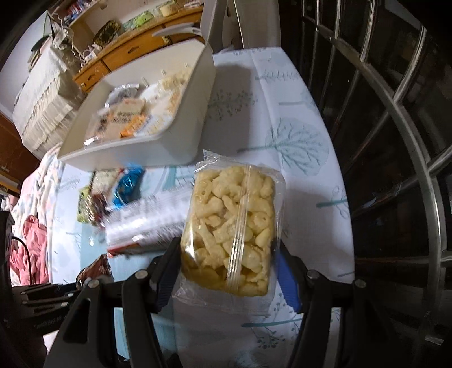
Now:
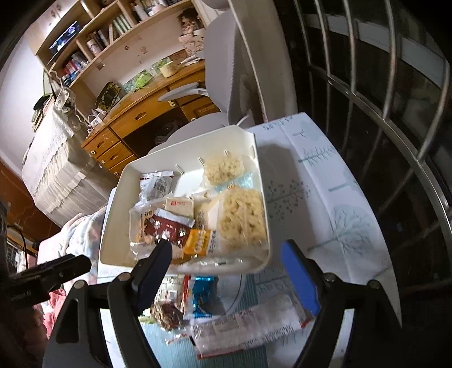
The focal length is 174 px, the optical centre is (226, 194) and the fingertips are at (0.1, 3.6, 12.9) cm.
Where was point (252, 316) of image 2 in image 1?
[155, 203]
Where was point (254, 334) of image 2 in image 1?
[151, 224]
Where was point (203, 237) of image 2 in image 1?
[139, 121]
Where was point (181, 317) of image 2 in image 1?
[104, 207]
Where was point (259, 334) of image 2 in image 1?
[155, 225]
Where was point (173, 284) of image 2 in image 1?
[108, 178]
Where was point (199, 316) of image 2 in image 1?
[118, 206]
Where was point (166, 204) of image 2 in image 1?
[121, 104]
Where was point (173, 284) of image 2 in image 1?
[109, 177]
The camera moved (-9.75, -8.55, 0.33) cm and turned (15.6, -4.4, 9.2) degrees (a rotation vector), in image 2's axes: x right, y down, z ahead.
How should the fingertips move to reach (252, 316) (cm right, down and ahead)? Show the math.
In image 1: (155, 203)
Lens distortion: too large to triangulate
Estimated depth ≈ 18.3 cm
Right of the camera ≈ 3.3 cm
Down from the camera ≈ 15.8 cm
From the fingertips = (right, down, depth) - fingertips = (3.3, 15.8, 18.3) - (0.1, 3.6, 12.9) = (3.2, 12.2, 5.4) cm
Is that point where the fingertips would close? no
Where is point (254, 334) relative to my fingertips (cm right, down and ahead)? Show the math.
In image 1: (151, 224)
Lens distortion: too large to triangulate
Estimated depth ≈ 16.5 cm
Right of the camera ≈ 3.5 cm
Down from the camera ≈ 17.6 cm
From the fingertips = (right, down, depth) - fingertips = (3.5, 17.6, 16.5) - (0.1, 3.6, 12.9) = (3.4, 14.0, 3.6) cm
Is that point where the fingertips would close? no
